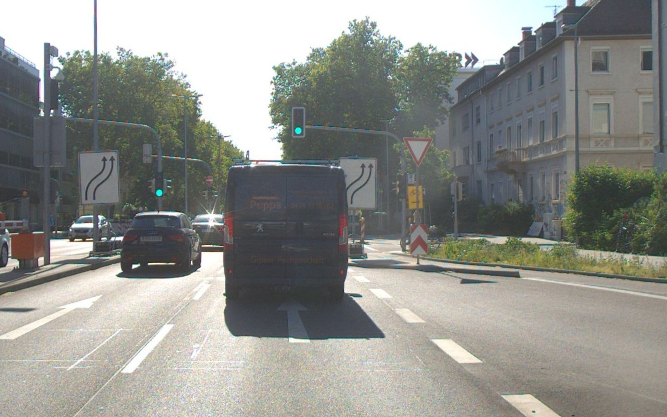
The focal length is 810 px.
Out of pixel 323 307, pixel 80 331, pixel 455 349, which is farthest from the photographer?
pixel 323 307

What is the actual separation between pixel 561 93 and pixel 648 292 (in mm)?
37655

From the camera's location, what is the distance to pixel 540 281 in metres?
16.3

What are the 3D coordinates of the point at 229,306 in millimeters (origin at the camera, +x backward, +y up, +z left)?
(-12521, -1458, 1622)

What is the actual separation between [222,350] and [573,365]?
364 cm

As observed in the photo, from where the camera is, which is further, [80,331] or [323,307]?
[323,307]

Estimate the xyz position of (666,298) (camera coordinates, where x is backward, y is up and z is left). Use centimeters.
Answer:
(-1305, -136, -527)

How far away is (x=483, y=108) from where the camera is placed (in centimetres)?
6844

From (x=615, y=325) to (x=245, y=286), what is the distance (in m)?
5.39

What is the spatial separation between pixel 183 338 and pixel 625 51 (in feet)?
148

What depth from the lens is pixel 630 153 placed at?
161 ft

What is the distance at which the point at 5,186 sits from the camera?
7648 centimetres

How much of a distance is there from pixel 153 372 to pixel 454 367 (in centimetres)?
294

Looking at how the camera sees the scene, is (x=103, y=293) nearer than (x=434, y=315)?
No

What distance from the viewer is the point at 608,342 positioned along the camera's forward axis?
925 cm

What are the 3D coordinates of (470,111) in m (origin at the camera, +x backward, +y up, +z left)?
(-73.88, 8.39, -12.40)

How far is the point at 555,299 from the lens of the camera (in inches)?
527

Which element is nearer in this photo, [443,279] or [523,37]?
[443,279]

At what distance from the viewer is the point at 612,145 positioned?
161ft

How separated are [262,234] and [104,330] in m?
3.28

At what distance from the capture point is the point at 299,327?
10549 millimetres

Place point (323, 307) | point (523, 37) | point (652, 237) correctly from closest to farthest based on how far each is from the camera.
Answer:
point (323, 307) → point (652, 237) → point (523, 37)

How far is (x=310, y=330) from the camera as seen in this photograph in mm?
10335
